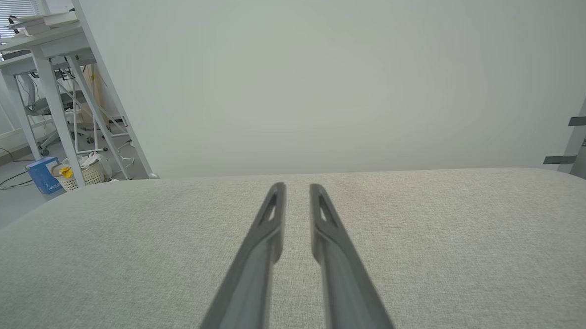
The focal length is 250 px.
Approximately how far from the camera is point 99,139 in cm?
200.2

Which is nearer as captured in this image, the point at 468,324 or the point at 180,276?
the point at 468,324

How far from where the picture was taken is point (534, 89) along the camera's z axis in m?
0.453

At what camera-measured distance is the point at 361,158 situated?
60.6 cm

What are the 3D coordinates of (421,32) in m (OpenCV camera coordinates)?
(0.240, -0.247, 0.457)

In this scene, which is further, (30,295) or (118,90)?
(118,90)

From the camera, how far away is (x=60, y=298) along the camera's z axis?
249 millimetres

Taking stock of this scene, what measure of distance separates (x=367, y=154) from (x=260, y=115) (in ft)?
0.921

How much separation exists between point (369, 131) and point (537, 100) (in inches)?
12.48

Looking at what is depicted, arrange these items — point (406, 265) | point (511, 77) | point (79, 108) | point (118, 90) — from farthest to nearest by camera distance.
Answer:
point (79, 108) → point (118, 90) → point (511, 77) → point (406, 265)

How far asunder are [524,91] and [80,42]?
1.229 metres

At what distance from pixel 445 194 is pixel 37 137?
3131 millimetres

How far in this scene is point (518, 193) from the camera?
0.319 m

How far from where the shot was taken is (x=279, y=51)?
1.752 feet

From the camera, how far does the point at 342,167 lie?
63.1cm

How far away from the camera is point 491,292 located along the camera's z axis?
20.3cm

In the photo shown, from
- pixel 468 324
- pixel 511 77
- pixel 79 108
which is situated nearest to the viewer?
pixel 468 324

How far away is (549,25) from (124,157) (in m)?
2.113

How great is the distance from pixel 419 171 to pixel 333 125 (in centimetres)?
23.6

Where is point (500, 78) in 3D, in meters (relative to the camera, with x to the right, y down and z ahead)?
(0.394, -0.163, 0.459)

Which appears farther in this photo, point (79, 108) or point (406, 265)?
point (79, 108)

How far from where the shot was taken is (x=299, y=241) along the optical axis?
278 millimetres

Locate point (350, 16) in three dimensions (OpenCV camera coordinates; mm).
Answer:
(110, -286, 471)
